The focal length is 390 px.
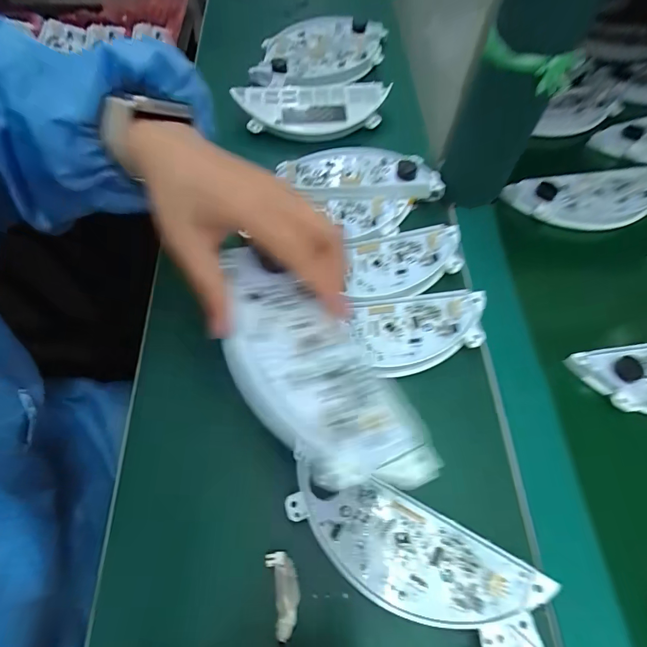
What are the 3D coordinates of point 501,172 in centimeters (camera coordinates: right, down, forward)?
(17.6, -14.9, 38.8)

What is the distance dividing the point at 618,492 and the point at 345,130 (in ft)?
1.679

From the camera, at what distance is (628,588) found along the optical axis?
15.55 inches

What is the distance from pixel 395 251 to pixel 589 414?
0.300 m

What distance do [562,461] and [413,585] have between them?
1.007 ft

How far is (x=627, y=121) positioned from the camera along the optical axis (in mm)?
500

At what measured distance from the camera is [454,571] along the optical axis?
24.6 cm

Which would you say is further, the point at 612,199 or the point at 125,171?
the point at 612,199

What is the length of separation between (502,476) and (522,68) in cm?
39.3

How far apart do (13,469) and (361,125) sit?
47.7cm

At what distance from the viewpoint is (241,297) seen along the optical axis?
0.229 metres

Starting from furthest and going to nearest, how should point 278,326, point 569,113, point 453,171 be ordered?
point 569,113, point 453,171, point 278,326

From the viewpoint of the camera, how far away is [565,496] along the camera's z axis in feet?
1.477

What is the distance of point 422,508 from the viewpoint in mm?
263

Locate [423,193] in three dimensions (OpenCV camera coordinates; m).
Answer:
(0.104, -0.134, 0.407)

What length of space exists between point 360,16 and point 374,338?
520 mm

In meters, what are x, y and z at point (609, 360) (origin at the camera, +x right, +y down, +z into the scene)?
(0.241, 0.031, 0.331)

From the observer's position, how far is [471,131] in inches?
13.96

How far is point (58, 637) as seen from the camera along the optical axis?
12.68 inches

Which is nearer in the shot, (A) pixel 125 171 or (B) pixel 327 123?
(A) pixel 125 171

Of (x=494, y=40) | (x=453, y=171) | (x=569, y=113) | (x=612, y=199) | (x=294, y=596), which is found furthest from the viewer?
(x=569, y=113)

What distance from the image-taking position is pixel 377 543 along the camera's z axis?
0.845 ft
